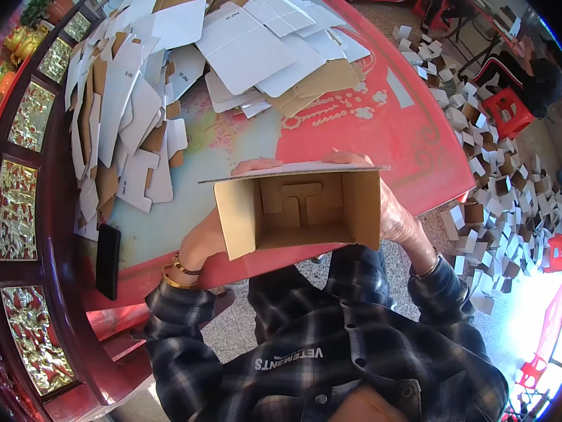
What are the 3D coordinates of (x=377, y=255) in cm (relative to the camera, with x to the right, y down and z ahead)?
(29.1, 13.3, 59.1)

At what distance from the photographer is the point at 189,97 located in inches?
14.52

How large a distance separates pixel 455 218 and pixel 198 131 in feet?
4.238

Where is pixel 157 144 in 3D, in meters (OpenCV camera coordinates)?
(-0.211, -0.116, 0.312)

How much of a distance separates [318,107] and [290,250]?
0.240 m

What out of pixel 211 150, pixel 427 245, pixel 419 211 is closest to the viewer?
pixel 427 245

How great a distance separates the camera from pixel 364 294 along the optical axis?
18.98 inches

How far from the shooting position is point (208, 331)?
3.668 feet

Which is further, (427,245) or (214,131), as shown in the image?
(214,131)

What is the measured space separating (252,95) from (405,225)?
1.005 feet

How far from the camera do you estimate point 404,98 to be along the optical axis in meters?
0.312

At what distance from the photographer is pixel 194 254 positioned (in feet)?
0.890

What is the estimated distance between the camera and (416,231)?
0.847ft

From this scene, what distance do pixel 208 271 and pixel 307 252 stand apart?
151 millimetres

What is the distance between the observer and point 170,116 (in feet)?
1.016

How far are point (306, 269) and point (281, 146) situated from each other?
89.6 cm

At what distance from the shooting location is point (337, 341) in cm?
31.3

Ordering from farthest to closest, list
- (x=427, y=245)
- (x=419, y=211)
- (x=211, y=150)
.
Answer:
(x=211, y=150), (x=419, y=211), (x=427, y=245)

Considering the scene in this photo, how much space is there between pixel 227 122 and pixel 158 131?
4.87 inches

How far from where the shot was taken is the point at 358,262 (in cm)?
56.3

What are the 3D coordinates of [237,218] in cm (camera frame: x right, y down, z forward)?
(-4.3, 0.7, 21.3)

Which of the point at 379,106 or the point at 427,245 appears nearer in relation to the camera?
the point at 427,245

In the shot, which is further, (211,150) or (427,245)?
(211,150)
